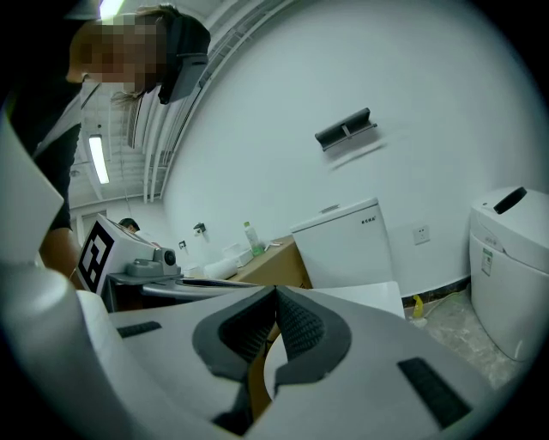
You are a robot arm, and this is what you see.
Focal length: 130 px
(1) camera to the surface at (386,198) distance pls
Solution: 50.3 centimeters.
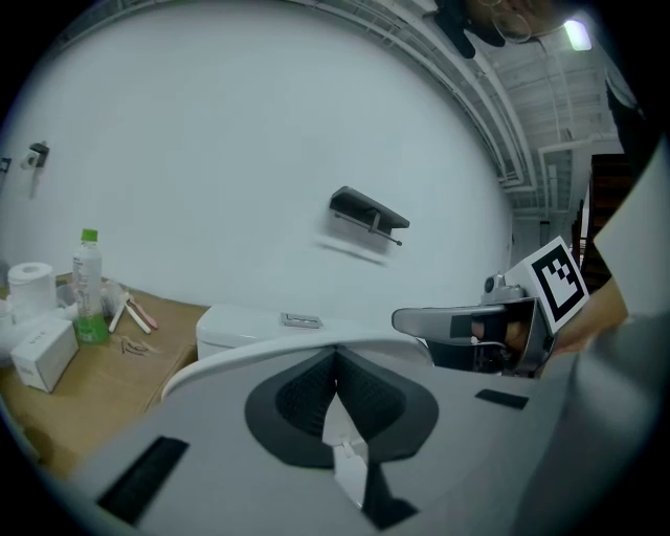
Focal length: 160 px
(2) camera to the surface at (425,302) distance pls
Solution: 76.1 centimeters.
